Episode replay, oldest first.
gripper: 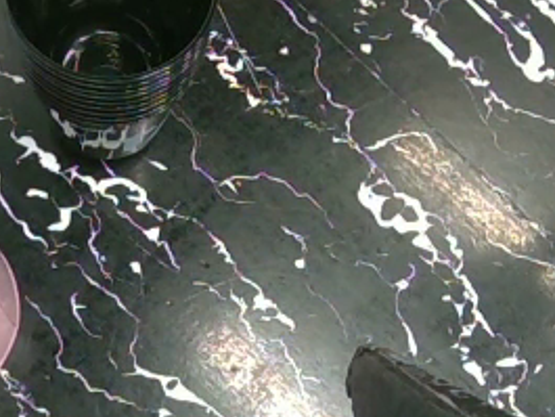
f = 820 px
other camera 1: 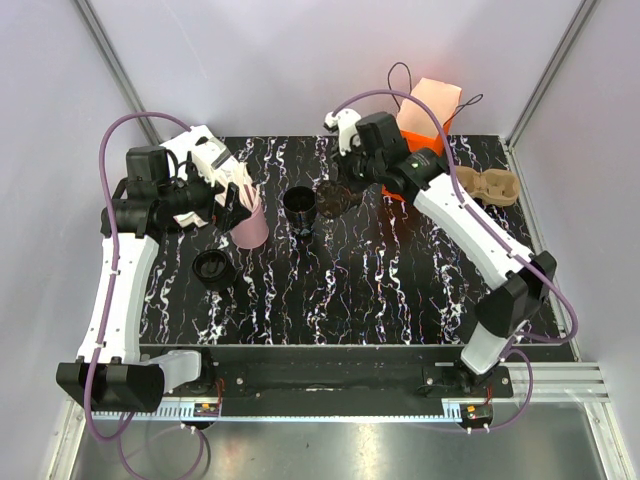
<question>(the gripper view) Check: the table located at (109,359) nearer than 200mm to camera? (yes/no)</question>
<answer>No.</answer>
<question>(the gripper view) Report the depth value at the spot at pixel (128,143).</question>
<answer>It's about 417mm away.</answer>
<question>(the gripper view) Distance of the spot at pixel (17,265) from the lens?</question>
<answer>Looks like 427mm.</answer>
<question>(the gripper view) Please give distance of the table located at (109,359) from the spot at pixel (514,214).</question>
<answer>Around 244mm, point to point.</answer>
